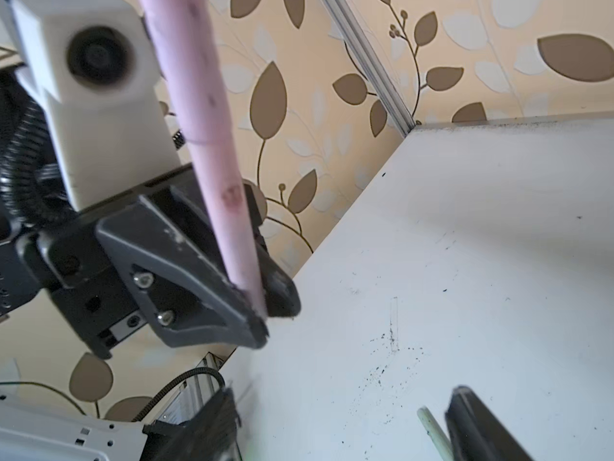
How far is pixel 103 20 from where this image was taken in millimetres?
116

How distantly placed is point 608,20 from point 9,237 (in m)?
0.651

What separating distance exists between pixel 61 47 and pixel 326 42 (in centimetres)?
74.2

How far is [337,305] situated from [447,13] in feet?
1.722

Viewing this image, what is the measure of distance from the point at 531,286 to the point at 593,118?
0.298 m

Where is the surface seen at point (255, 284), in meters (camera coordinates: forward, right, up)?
(0.121, -0.018, -0.018)

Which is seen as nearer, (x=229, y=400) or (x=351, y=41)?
(x=229, y=400)

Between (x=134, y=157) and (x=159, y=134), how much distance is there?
15 mm

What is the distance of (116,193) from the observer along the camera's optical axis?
17.0cm

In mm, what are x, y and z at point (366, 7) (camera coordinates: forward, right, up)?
(678, 131, 449)

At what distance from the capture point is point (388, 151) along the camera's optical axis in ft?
2.892

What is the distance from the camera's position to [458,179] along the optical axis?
1.874ft

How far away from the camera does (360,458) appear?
1.279 ft

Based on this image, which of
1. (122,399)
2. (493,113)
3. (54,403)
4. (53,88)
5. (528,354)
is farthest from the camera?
(122,399)

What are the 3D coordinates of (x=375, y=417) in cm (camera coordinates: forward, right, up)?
(40.8, 8.8, -21.9)

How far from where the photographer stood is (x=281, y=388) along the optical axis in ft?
1.816

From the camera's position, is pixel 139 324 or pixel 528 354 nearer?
pixel 139 324

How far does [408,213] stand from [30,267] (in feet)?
1.833

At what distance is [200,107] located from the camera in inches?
3.16

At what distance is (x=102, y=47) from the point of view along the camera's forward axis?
12.0cm

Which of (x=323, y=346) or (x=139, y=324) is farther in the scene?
(x=323, y=346)

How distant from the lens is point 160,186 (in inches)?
6.44

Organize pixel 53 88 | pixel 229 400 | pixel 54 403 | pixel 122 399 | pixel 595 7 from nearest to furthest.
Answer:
pixel 229 400, pixel 53 88, pixel 595 7, pixel 54 403, pixel 122 399
